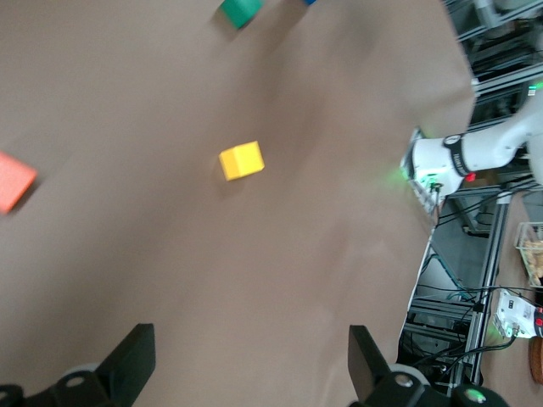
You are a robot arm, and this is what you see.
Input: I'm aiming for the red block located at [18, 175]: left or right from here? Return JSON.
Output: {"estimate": "left"}
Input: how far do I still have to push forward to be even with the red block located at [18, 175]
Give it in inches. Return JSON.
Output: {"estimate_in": 8.4}
